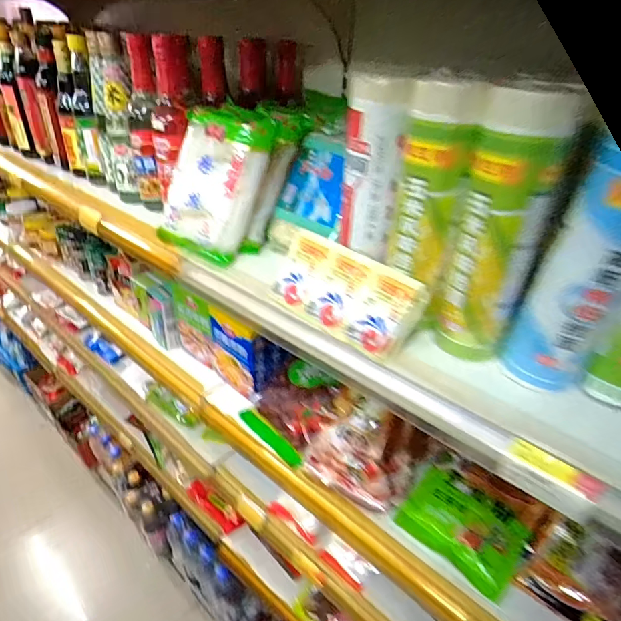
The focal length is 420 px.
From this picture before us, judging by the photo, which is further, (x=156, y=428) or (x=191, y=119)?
(x=156, y=428)

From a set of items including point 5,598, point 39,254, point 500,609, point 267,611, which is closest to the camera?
point 500,609

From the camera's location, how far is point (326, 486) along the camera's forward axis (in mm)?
584

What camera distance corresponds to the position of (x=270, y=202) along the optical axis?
1.943ft

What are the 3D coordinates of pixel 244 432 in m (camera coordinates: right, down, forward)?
(-0.107, 0.196, 0.677)

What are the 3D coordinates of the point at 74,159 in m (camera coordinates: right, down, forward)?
(-0.473, -0.302, 0.844)

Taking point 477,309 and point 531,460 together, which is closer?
point 531,460

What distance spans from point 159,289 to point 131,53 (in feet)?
1.273

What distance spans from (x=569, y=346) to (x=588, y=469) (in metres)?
0.096

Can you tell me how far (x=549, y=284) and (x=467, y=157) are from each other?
4.88 inches

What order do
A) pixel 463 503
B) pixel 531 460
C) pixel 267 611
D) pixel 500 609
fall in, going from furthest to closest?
pixel 267 611
pixel 463 503
pixel 500 609
pixel 531 460

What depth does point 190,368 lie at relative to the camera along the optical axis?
829 mm

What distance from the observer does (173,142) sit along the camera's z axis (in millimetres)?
615

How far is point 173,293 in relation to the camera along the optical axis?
77.6 cm

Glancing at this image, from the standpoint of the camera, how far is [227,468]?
2.708 feet

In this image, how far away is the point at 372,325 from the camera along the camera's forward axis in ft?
1.372

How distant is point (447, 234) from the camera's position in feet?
1.262

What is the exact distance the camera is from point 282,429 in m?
0.666

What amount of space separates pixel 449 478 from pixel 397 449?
0.273 feet

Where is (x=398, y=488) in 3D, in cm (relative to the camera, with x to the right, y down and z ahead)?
(12.3, 24.8, 58.8)

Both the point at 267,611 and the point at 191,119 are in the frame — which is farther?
the point at 267,611

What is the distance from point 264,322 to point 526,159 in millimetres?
321

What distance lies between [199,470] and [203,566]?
0.348 meters
